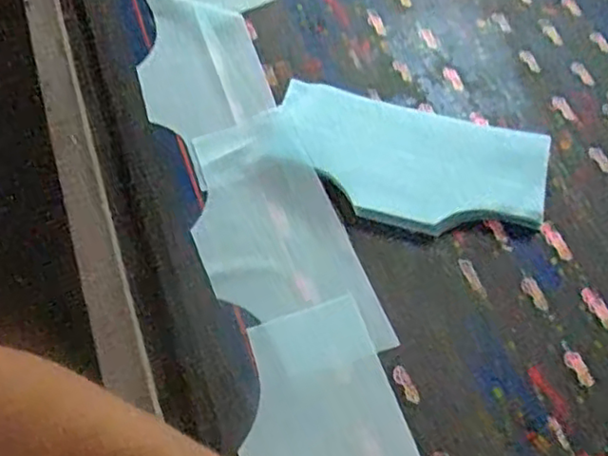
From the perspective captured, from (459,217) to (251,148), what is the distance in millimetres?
227

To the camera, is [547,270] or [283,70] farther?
[283,70]

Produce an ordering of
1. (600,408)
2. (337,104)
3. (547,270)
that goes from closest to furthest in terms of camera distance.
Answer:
1. (600,408)
2. (547,270)
3. (337,104)

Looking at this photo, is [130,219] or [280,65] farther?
[280,65]

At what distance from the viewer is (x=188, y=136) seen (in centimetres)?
69.2

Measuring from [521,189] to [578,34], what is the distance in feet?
0.963

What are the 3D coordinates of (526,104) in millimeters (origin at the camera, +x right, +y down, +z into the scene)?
(262, -146, 754)

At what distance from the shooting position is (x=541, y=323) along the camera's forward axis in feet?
1.975

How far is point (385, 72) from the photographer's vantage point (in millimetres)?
764

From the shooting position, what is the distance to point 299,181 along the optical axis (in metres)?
0.662

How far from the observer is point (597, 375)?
0.579m

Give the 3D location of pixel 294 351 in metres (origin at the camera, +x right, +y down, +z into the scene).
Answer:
(-0.009, 0.111, 0.577)

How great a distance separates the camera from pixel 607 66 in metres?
0.802

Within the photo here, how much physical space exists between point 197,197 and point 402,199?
20.9cm

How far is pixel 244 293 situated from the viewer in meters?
0.601

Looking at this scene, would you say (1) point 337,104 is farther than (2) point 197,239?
Yes

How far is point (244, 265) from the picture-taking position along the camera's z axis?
24.19 inches

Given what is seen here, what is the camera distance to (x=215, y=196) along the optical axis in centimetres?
65.4

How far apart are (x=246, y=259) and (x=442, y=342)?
0.651 ft

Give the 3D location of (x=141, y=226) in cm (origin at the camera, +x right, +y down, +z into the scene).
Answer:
(-16.4, -0.1, 64.8)

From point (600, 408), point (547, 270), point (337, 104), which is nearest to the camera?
point (600, 408)

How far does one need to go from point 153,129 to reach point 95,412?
0.403 m

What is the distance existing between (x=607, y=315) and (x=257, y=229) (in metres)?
0.346
